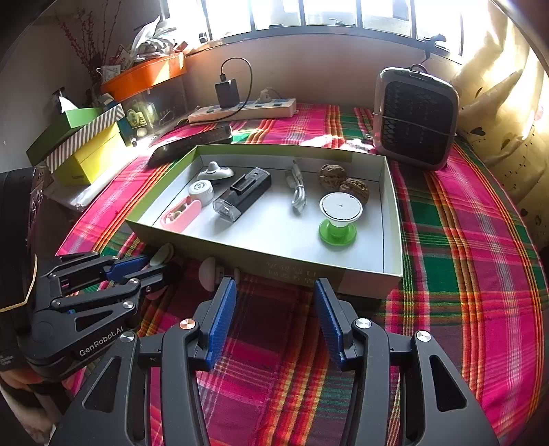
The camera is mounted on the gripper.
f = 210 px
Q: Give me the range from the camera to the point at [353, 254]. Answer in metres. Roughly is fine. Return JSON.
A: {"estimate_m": 0.16}
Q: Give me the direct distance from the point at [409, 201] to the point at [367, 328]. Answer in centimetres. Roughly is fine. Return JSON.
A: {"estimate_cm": 18}
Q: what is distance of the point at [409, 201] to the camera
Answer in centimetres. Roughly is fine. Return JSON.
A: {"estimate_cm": 20}
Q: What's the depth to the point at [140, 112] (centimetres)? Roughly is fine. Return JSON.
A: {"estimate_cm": 44}
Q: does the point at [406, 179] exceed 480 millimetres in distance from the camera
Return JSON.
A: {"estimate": false}
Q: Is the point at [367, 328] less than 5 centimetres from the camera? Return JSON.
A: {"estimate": false}
